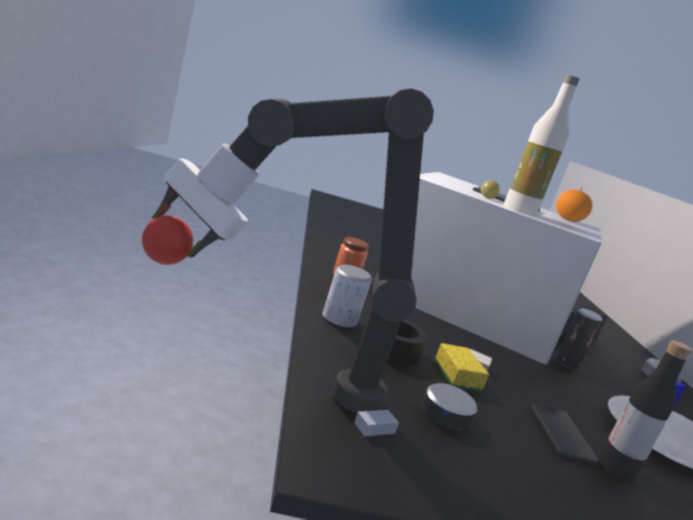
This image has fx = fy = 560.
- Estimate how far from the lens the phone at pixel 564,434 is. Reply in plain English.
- 96.0 cm.
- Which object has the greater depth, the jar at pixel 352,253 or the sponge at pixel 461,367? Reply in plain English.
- I think the jar.
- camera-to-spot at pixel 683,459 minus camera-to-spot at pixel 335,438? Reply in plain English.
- Around 23.0 cm deeper.
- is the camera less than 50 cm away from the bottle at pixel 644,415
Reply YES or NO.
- NO
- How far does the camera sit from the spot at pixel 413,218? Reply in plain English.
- 78.0 cm, roughly.
